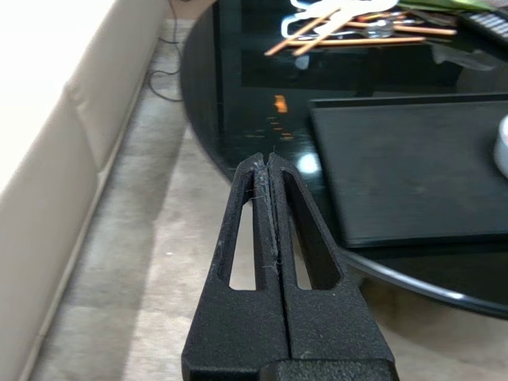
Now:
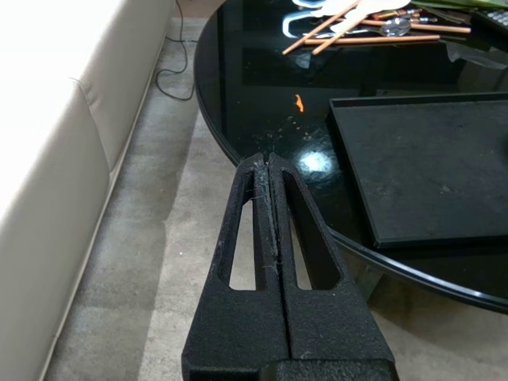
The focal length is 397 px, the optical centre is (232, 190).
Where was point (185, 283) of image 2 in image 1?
[172, 283]
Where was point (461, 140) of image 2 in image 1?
[439, 141]
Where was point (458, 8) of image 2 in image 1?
[443, 11]
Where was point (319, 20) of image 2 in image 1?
[305, 22]
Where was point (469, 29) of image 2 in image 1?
[455, 31]
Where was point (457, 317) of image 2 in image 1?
[442, 319]
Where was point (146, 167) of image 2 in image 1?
[137, 168]
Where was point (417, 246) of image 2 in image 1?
[390, 246]
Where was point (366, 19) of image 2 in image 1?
[350, 21]
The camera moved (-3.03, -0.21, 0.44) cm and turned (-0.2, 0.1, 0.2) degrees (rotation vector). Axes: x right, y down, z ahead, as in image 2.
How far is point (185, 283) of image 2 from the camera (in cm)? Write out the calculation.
In image 1: (172, 283)
Lens distortion: small
Corrected for the turn = (172, 283) rotated by (0.2, -0.1, -0.2) degrees = (172, 282)
Parallax in x = 172 - 185 = -13 px
Pixels from centre = 172 - 232 = -60 px
Depth = (focal length * move right - pixels from centre * move ahead) / parallax = (397 * (-3.03) - (-60) * 0.44) / (-13) = (-1202.91 - (-26.4)) / (-13) = -1176.51 / (-13) = 90.5 cm
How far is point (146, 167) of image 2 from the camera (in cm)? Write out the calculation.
In image 1: (137, 168)
Lens distortion: small
Corrected for the turn = (137, 168) rotated by (0.2, -0.1, -0.2) degrees = (136, 167)
Parallax in x = 136 - 146 = -10 px
Pixels from centre = 136 - 232 = -96 px
Depth = (focal length * move right - pixels from centre * move ahead) / parallax = (397 * (-3.03) - (-96) * 0.44) / (-10) = (-1202.91 - (-42.24)) / (-10) = -1160.67 / (-10) = 116.1 cm
